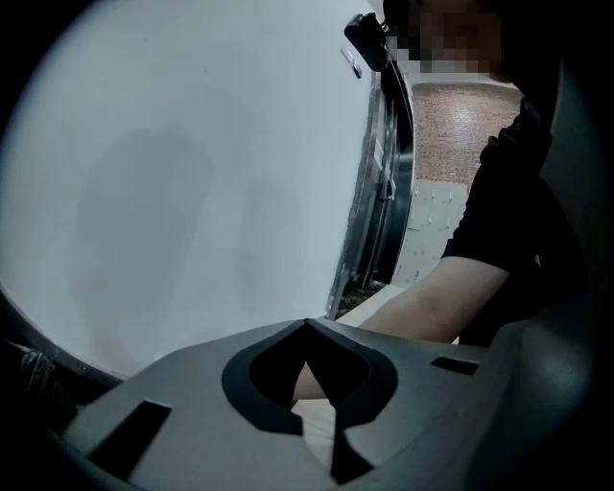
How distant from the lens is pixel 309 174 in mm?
386

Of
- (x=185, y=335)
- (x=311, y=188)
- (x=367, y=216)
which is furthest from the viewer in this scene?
(x=367, y=216)

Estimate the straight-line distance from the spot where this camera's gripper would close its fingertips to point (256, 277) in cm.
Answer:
25.7

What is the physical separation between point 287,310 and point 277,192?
1.139 feet

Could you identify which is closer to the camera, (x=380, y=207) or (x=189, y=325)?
(x=189, y=325)

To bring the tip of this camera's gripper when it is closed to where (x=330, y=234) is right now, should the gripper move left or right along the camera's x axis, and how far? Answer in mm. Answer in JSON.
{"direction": "right", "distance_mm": 75}

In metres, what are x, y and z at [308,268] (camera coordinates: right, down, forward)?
(0.003, 0.082, 0.468)

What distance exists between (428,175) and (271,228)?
3152 millimetres

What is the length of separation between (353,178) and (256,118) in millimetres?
444

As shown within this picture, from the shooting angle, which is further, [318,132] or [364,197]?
[364,197]

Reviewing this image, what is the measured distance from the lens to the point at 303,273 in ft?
1.494

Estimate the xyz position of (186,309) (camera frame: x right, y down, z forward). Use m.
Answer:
(-0.234, 0.129, 0.220)

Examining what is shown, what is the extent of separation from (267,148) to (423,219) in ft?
7.981

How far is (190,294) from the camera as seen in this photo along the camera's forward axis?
0.735ft

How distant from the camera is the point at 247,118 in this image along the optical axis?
23.0cm

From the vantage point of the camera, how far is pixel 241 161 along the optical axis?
0.817ft

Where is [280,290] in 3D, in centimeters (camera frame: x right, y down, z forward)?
(-7.6, 13.3, 39.4)

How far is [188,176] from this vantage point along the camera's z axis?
0.189 m

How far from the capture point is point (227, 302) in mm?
285

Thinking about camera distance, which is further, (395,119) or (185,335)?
(395,119)

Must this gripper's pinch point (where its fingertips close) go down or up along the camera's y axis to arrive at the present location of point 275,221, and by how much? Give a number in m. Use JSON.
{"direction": "up", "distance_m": 0.105}

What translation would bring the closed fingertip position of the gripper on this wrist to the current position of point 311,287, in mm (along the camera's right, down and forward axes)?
(5, 105, 394)

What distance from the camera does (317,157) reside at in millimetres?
393

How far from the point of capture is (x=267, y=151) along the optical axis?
28.2cm

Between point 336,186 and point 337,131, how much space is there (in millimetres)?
200

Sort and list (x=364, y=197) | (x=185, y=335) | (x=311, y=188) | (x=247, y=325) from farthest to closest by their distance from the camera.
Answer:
(x=364, y=197) → (x=311, y=188) → (x=247, y=325) → (x=185, y=335)

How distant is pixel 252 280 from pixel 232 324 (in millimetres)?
121
